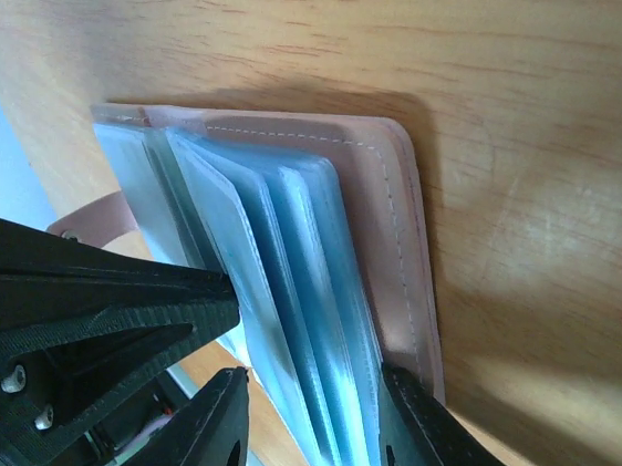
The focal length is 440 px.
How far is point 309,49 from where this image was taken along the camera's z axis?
0.242ft

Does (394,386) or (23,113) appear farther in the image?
(23,113)

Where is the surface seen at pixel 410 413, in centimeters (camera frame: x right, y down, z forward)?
(1.7, 3.0, 7.3)

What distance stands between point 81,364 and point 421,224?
0.126 meters

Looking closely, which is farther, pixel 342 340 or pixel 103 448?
pixel 103 448

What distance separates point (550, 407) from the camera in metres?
0.070

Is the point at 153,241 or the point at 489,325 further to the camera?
the point at 153,241

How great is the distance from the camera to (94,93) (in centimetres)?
18.0

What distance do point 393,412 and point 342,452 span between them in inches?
1.64

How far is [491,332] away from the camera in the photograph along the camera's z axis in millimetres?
72

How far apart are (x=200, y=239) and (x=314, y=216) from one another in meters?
0.074

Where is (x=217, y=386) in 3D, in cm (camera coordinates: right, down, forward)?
(-1.7, 2.9, 8.1)

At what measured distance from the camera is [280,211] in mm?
79

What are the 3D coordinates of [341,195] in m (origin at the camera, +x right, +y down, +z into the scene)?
(0.005, -0.006, 0.075)

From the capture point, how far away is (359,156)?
6.8 cm

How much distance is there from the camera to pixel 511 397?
0.248ft

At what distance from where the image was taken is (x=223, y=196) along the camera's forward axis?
0.091 meters

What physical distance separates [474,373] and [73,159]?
0.939 ft

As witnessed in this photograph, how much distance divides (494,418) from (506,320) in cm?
2.6

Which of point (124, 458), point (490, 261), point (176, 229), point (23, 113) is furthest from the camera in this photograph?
point (124, 458)

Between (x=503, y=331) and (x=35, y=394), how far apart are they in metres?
0.123

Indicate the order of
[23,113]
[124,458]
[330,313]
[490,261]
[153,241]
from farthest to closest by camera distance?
[124,458] → [23,113] → [153,241] → [330,313] → [490,261]

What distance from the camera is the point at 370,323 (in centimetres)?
8.5
